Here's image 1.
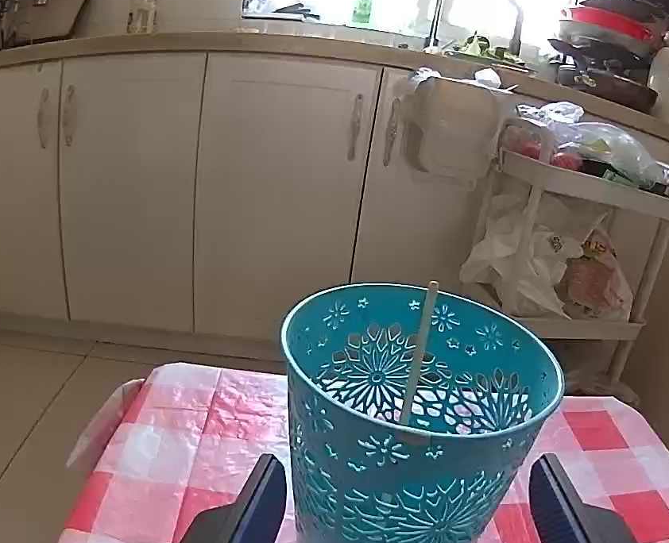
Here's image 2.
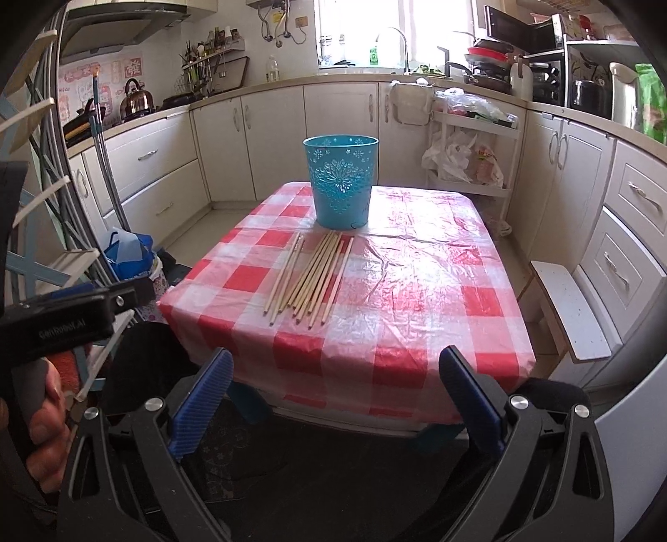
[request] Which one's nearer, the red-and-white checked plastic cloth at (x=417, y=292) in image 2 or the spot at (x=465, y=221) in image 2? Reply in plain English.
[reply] The red-and-white checked plastic cloth at (x=417, y=292) in image 2 is nearer the lens.
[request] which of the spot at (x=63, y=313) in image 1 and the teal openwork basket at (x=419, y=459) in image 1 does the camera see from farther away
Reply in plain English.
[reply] The spot at (x=63, y=313) in image 1 lies farther out.
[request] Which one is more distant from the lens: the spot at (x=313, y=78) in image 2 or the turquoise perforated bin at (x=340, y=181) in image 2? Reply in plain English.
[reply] Probably the spot at (x=313, y=78) in image 2.
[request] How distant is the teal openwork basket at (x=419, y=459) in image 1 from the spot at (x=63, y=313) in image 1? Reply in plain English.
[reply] I'd say 128.8 cm.
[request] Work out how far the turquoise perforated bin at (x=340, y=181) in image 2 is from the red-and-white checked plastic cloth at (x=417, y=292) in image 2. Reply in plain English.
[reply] It's about 21.6 cm.
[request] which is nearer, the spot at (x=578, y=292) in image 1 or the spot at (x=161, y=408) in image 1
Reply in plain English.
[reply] The spot at (x=161, y=408) in image 1, I think.
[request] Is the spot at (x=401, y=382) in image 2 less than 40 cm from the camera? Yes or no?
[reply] Yes
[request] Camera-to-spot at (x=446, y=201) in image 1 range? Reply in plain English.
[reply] The camera is 105.2 cm from the spot at (x=446, y=201) in image 1.
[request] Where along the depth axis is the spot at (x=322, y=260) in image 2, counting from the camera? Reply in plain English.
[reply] It's roughly 39.1 cm from the lens.
